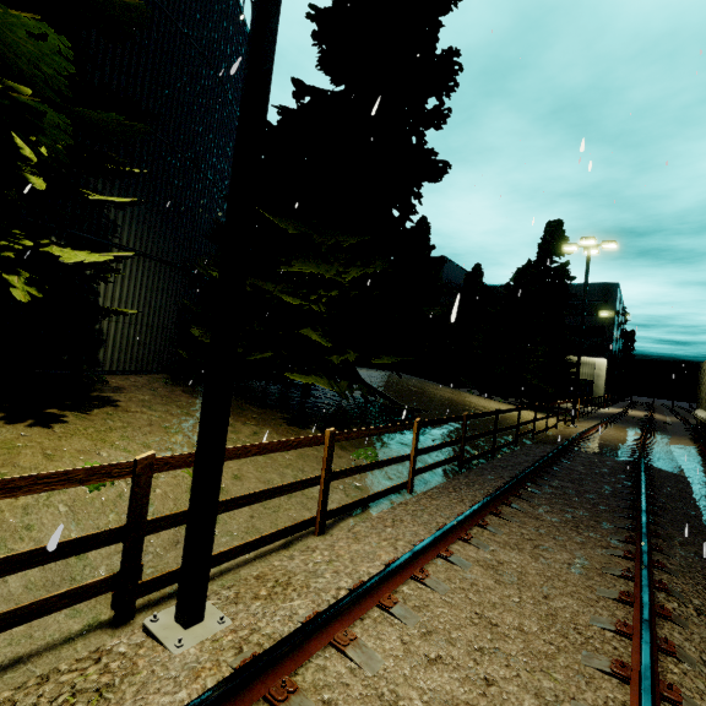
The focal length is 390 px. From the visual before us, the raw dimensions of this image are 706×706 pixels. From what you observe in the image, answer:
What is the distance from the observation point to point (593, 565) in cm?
523

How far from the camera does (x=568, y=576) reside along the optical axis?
4.87 meters

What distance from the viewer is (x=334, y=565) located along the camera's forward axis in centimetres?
445

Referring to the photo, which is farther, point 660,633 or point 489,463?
point 489,463

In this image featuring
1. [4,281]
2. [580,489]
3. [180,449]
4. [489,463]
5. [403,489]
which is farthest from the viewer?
[489,463]

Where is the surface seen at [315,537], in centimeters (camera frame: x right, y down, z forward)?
(-51, 247, 532)

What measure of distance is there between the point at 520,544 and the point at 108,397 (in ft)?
25.4

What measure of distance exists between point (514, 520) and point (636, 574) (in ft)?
5.62

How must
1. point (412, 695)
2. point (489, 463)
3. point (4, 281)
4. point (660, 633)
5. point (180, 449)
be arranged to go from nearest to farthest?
point (412, 695) → point (660, 633) → point (4, 281) → point (180, 449) → point (489, 463)

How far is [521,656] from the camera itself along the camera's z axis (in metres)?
3.40

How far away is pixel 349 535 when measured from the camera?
5396 millimetres

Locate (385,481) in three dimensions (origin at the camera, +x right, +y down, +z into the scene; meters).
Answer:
(0.61, 2.44, 7.56)

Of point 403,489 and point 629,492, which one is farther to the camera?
point 629,492

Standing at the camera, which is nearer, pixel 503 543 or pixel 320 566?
pixel 320 566

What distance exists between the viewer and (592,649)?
11.8 feet

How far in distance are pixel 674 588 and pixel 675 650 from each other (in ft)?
5.05

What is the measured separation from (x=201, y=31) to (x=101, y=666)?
14199 millimetres

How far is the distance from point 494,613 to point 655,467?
37.7ft

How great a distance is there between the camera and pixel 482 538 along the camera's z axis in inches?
221

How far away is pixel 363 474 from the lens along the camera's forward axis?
7.47m

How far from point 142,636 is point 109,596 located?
78cm

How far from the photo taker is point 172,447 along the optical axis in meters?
6.43

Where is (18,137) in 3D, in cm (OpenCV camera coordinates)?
(-409, -263, 461)
